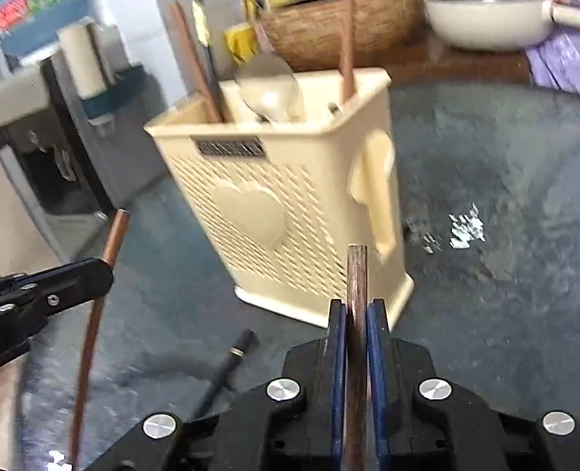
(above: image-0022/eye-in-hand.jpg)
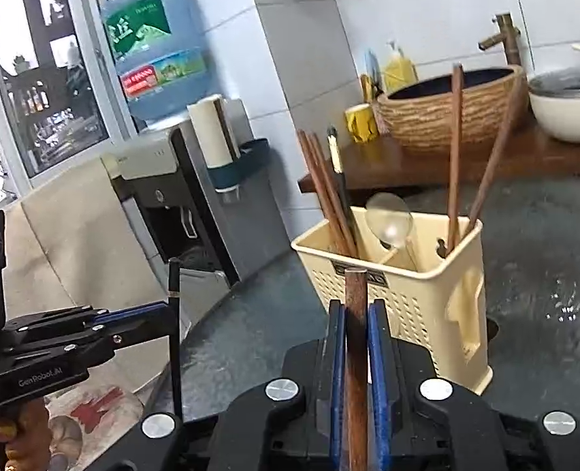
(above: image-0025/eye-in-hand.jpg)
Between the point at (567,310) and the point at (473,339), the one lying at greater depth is the point at (567,310).
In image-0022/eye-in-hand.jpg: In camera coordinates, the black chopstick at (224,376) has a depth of 27 cm.
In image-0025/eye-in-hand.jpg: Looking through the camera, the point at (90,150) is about 118 cm away.
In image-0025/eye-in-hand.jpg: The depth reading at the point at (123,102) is 122 cm.
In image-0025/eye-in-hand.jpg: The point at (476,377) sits 30 cm from the camera.
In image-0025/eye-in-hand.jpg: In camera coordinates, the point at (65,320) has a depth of 24 cm.
